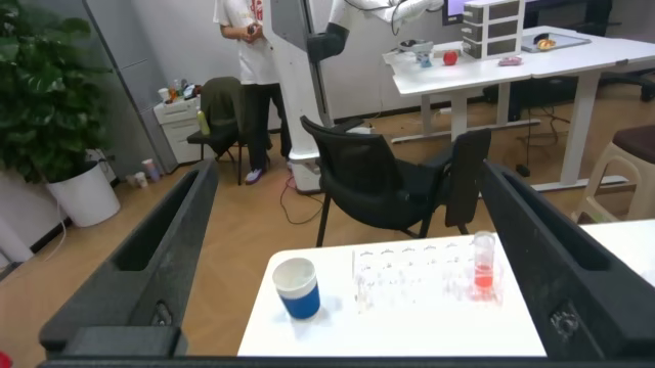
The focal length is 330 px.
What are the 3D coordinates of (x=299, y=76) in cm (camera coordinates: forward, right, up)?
(197.0, -13.1, 63.7)

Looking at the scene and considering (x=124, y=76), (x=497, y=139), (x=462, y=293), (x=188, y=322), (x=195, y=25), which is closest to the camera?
(x=462, y=293)

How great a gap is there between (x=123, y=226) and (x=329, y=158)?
6.247ft

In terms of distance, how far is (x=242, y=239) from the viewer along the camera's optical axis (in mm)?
2016

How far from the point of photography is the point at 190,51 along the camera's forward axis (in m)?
3.181

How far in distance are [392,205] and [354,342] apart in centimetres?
66.8

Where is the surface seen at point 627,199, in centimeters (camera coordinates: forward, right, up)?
(163.4, 153.1, -8.5)

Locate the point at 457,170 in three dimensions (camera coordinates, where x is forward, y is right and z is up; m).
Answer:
(1.064, 0.441, 0.041)

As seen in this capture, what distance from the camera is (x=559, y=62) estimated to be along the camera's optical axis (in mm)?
1541

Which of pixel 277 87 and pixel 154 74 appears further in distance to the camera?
pixel 154 74

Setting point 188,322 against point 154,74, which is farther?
point 154,74

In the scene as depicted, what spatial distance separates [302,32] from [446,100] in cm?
190.4

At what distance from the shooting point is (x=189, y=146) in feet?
10.371

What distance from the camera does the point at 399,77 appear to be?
184.8 cm

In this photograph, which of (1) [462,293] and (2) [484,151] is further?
(2) [484,151]

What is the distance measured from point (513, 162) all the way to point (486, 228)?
738mm

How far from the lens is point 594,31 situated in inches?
101.80

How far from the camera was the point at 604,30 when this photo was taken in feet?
8.400

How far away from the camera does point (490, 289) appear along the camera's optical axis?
52.9 cm

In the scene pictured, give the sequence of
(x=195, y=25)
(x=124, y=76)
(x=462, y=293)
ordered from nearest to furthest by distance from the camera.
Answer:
(x=462, y=293), (x=124, y=76), (x=195, y=25)

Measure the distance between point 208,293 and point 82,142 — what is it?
1478 millimetres

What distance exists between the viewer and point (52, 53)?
7.050ft

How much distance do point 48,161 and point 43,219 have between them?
564 mm
